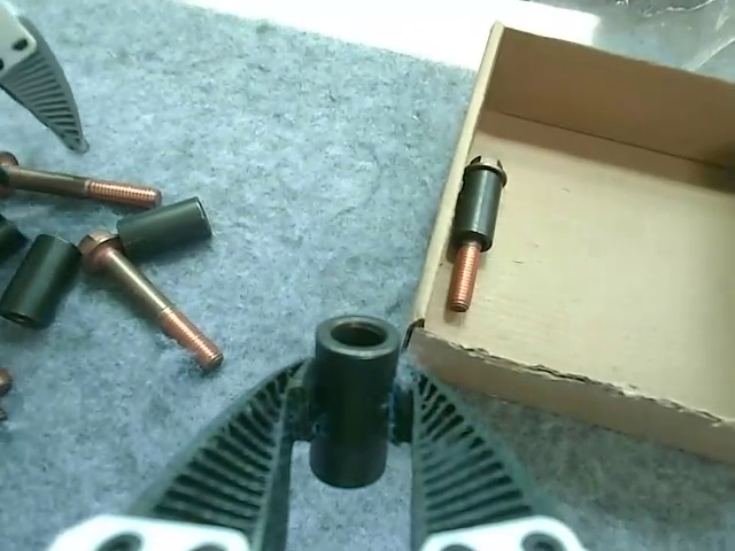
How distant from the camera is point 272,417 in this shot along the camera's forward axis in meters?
0.106

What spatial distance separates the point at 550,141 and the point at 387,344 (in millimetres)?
192

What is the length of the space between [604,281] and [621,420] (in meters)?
0.068

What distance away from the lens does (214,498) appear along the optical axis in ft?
0.275

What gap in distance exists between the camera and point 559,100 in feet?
0.844

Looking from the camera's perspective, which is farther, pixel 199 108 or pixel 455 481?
pixel 199 108

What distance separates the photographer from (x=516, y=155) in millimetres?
262

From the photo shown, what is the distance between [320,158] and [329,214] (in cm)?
3.2

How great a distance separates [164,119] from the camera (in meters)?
0.257

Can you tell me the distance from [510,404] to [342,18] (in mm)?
235

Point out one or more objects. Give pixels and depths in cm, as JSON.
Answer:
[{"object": "bolt", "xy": [80, 185], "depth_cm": 22.6}, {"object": "box wall", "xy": [551, 380], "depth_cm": 16.6}, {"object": "upright black sleeve", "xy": [350, 396], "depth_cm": 11.5}]

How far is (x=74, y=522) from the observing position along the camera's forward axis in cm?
17.7

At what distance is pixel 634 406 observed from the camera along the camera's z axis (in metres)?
0.170

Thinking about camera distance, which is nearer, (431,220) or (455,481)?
(455,481)

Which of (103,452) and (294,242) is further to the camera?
(294,242)

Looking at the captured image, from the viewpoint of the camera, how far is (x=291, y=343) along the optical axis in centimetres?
21.0

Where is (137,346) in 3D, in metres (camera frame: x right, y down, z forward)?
(-0.096, 0.028, 0.206)

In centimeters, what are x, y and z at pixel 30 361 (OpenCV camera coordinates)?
(-13.5, 3.3, 20.0)
